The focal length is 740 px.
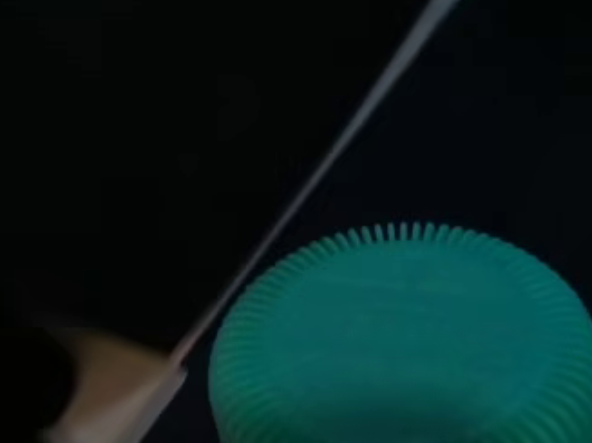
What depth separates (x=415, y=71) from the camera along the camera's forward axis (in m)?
0.654

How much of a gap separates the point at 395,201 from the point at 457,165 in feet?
0.202

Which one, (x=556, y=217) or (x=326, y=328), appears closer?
(x=326, y=328)

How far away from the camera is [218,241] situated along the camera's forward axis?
53.6 centimetres

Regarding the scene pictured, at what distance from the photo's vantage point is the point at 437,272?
76 millimetres

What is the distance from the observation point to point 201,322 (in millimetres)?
607

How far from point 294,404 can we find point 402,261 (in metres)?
0.022

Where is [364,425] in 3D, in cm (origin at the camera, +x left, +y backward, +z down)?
(-0.6, -6.3, 1.8)

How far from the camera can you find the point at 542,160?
0.616m

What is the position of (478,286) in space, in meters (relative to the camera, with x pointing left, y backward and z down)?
(-0.019, -0.074, 0.007)

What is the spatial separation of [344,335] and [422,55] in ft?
2.023

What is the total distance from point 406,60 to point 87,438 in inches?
16.88

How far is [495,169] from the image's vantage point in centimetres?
62.0

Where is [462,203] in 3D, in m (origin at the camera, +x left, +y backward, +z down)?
(-0.143, -0.616, -0.014)

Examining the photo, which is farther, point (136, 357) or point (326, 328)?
point (136, 357)

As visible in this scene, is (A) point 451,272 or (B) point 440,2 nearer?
(A) point 451,272

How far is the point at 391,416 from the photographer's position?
0.063 m

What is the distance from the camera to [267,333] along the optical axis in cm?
7.3

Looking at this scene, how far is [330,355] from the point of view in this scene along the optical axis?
0.069m

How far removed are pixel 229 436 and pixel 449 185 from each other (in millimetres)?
572
